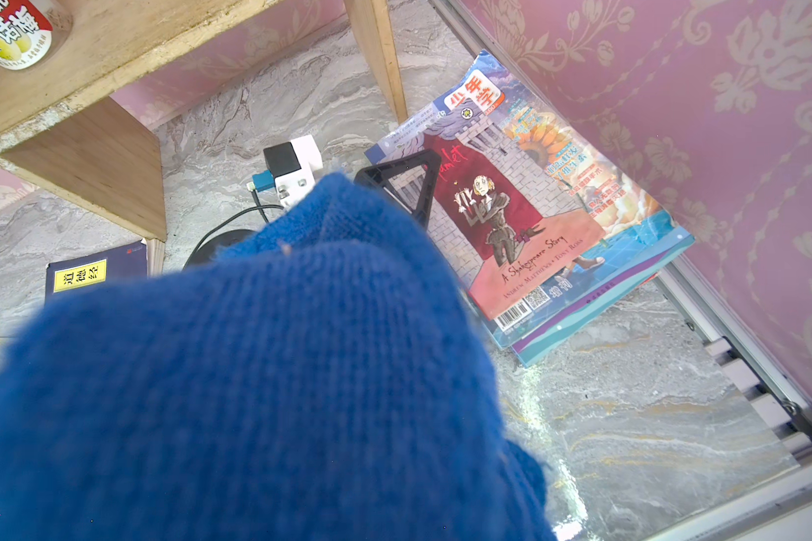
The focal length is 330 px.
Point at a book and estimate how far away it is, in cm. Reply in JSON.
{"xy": [490, 117], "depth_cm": 38.2}
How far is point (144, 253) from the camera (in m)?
0.468
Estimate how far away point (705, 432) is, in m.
0.282
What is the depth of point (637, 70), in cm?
30.3
